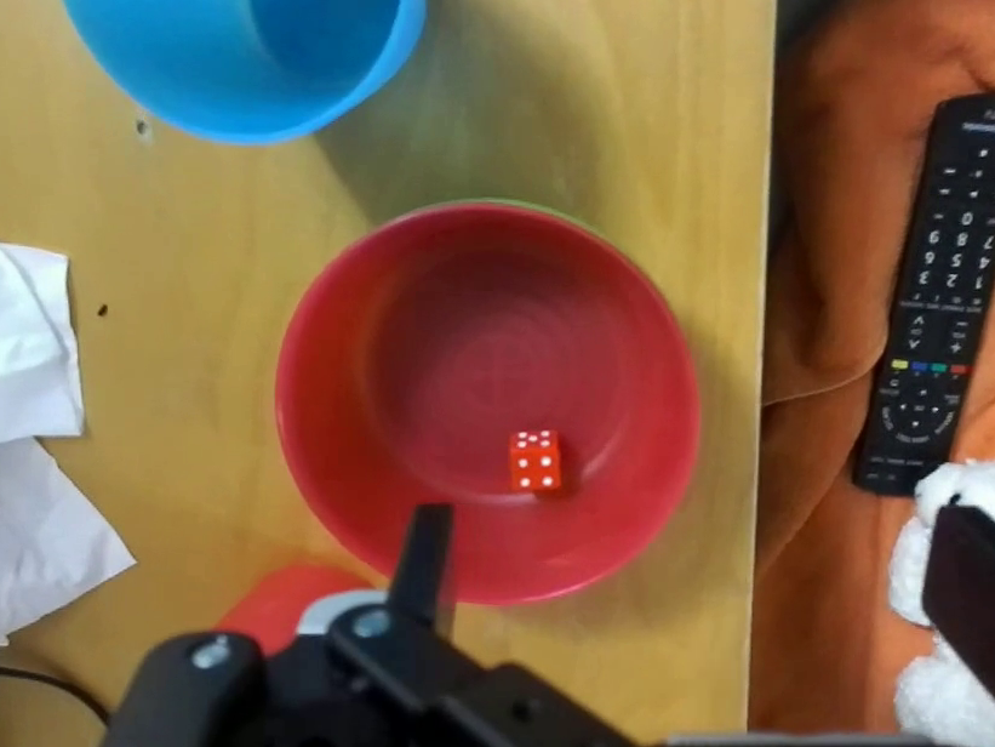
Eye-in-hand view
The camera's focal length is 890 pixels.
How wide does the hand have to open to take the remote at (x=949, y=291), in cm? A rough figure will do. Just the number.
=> 5
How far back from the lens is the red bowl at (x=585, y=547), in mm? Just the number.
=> 276
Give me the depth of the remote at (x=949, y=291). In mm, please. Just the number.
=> 465
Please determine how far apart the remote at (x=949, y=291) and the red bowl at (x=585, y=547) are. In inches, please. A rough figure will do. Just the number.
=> 12
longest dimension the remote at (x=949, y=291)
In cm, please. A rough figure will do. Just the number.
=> 21
